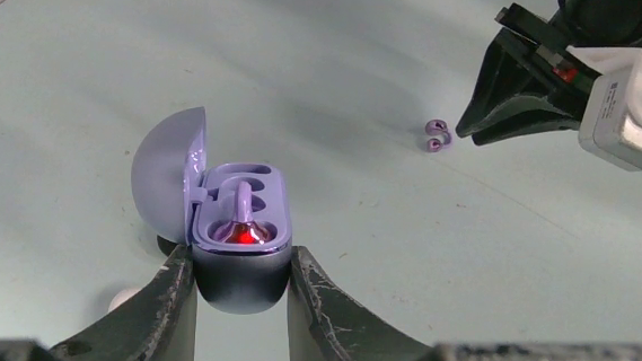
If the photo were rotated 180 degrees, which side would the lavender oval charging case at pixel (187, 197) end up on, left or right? right
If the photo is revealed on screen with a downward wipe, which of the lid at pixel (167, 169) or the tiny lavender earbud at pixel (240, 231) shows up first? the lid
